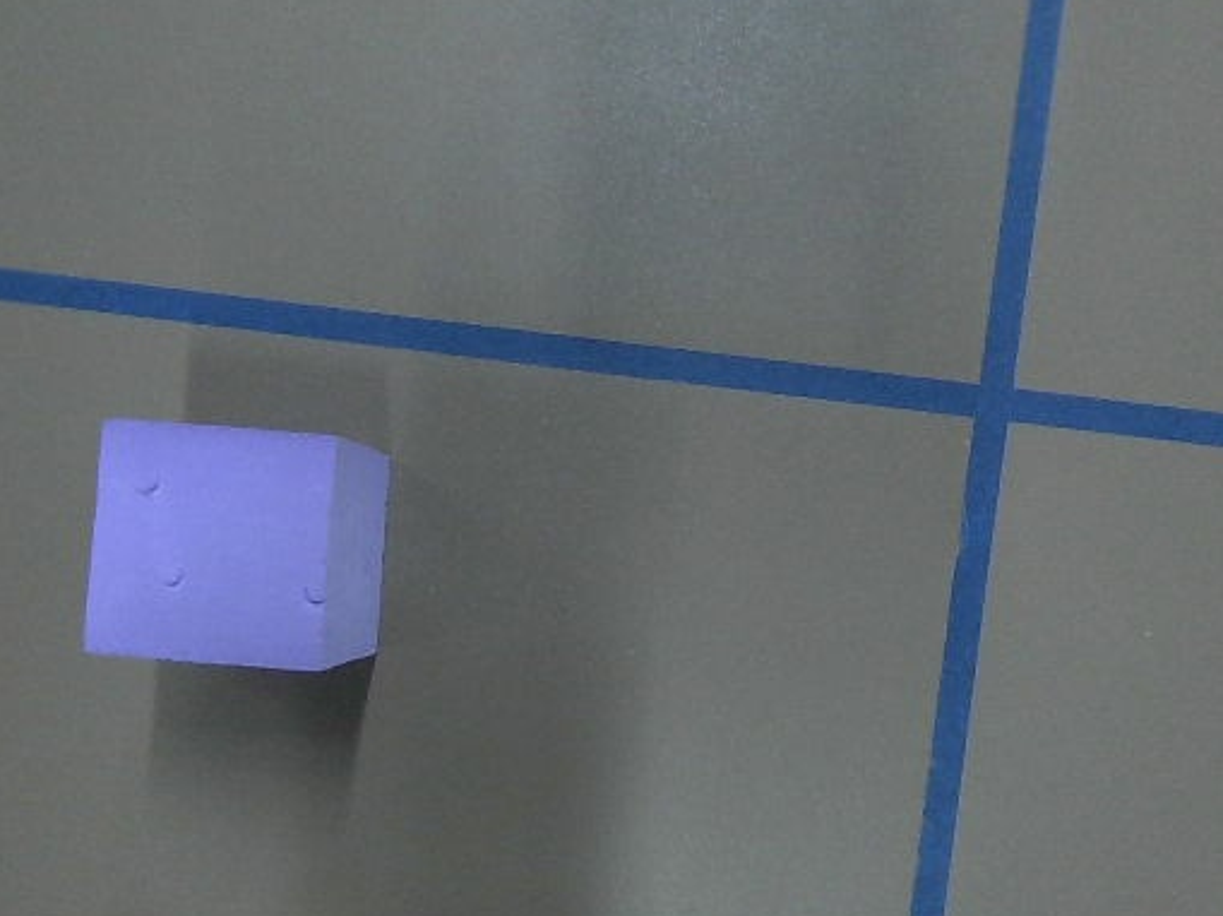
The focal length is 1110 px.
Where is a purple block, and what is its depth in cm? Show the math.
Location: (236, 534)
Endpoints: (94, 535), (380, 558)
Apparent size = √((380 − 94)² + (558 − 535)²) = 287 px
True size ≈ 7.7 cm
Depth = focal length × true size / apparent size = 1110 × 7.7 / 287 = 29.8 cm
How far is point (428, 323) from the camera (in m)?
0.341
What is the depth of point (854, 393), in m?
0.334
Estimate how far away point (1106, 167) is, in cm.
33.1
